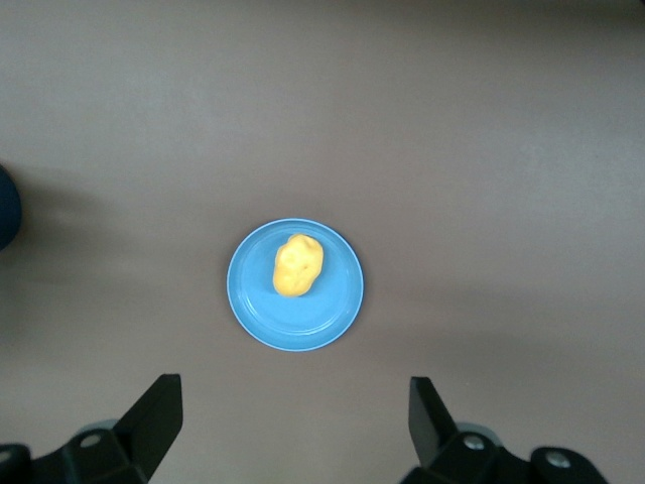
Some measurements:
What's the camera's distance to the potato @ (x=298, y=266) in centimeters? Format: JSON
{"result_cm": 53.3}

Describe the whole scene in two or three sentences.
A round blue plate with a lumpy yellow object on it, resembling a potato, sits on a plain greyish surface. Two black gripper fingers reach in from the bottom corners, and part of a dark blue rounded object shows at the left edge.

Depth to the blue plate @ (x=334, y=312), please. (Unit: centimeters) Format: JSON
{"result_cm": 59.4}

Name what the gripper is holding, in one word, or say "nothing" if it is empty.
Nothing

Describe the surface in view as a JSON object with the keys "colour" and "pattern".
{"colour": "grey", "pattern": "plain"}

